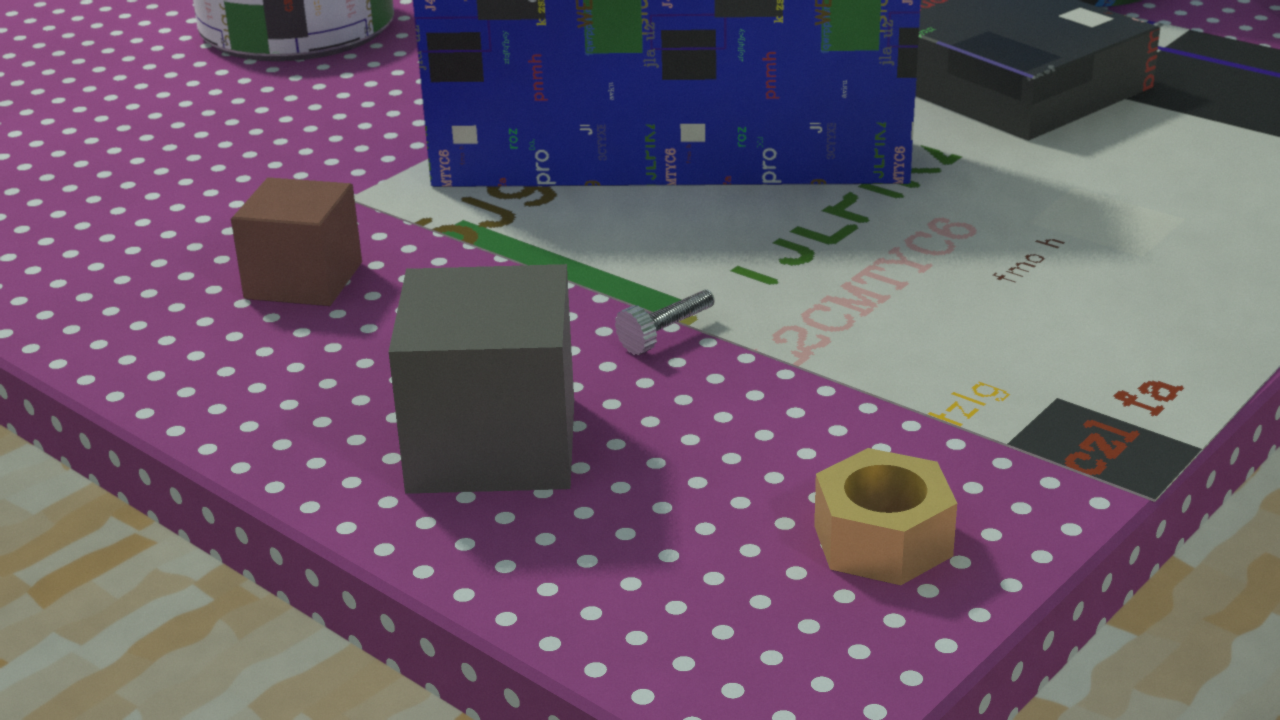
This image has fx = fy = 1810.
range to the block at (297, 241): 22.5 inches
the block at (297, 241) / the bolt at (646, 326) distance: 4.6 inches
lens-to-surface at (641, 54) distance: 24.5 inches
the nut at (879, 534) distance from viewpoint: 17.6 inches
